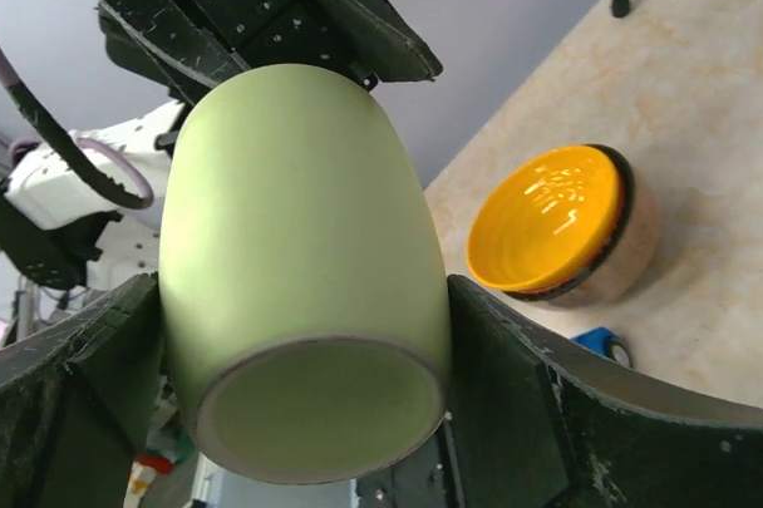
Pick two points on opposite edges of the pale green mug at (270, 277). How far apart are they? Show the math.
True size ~ 6.5 cm
Edge pixels: (161, 291), (440, 256)
Size in pixels = sqrt((440 - 161)**2 + (291 - 256)**2) = 281 px
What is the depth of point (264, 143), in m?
0.134
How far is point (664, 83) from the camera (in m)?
0.462
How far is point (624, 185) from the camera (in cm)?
35.4
